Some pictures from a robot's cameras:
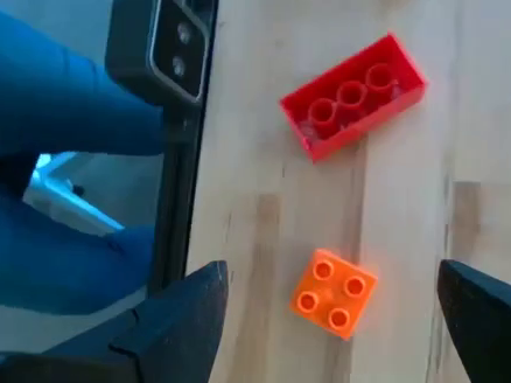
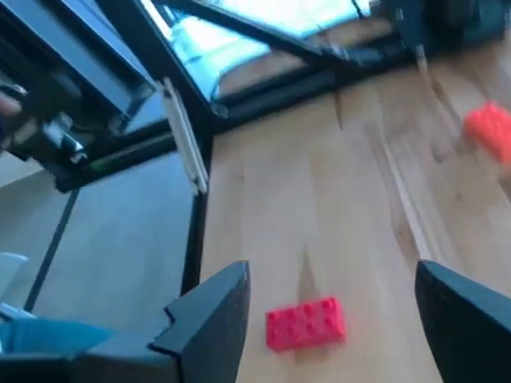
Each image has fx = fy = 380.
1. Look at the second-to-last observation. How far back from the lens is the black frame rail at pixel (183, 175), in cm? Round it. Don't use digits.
Twenty-two centimetres
